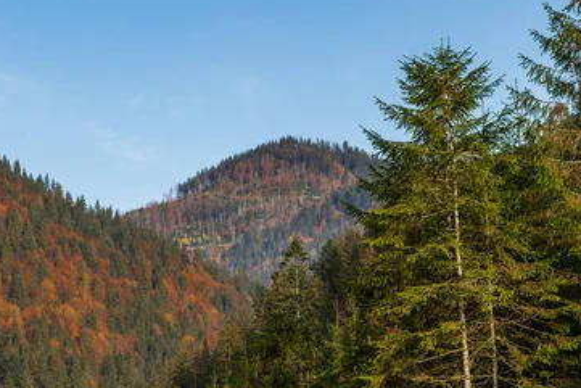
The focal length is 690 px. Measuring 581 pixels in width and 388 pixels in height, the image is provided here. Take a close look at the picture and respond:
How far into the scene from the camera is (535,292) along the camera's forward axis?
13825mm

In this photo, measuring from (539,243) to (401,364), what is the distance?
4630 mm

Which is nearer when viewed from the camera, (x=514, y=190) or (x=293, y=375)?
(x=514, y=190)

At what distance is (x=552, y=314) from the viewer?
1391 cm

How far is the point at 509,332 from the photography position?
15368mm

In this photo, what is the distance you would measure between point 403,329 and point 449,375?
1429mm

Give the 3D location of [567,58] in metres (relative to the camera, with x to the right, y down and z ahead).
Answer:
(6.13, -3.00, 15.56)

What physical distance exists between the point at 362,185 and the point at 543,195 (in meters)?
4.07

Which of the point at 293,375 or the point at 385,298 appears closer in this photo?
the point at 385,298

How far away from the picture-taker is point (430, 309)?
1500 cm

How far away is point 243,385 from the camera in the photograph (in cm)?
2352

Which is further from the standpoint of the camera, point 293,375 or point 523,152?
point 293,375

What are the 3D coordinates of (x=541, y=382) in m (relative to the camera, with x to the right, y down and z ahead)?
(5.65, 4.24, 15.75)

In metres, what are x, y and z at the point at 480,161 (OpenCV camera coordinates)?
(4.02, -0.68, 14.80)

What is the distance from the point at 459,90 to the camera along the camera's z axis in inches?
599

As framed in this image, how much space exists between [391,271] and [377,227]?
1563mm

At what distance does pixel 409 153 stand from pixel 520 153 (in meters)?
2.48

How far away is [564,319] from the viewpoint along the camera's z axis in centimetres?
1610

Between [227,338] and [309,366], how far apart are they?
51.6 metres

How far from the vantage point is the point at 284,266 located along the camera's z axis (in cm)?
4090

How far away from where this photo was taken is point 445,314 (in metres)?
14.9
